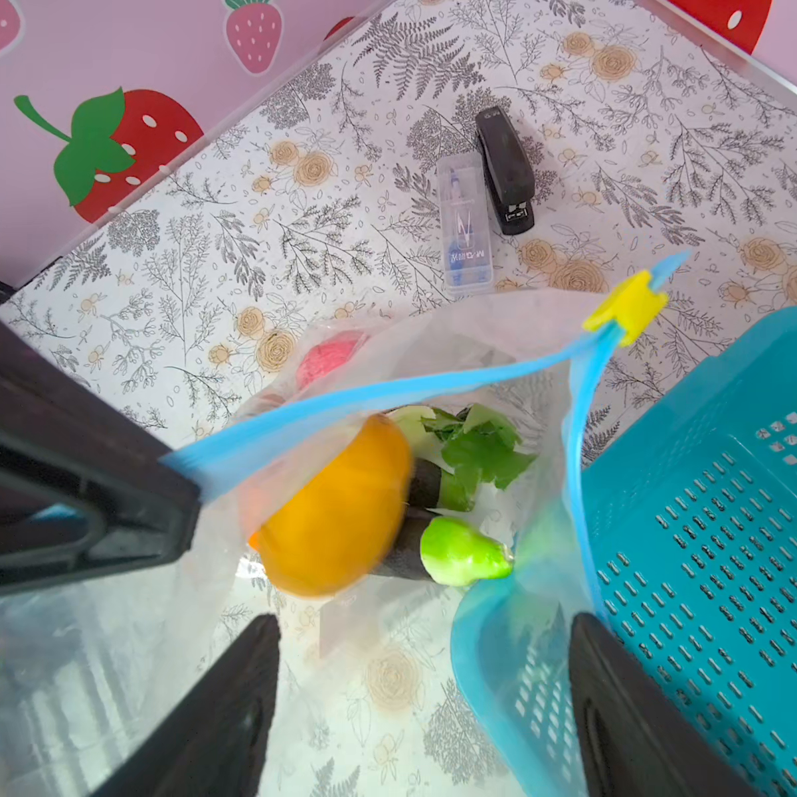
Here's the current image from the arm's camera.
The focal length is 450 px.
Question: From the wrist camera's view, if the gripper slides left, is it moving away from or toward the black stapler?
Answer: away from

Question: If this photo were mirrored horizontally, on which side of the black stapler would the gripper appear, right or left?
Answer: right

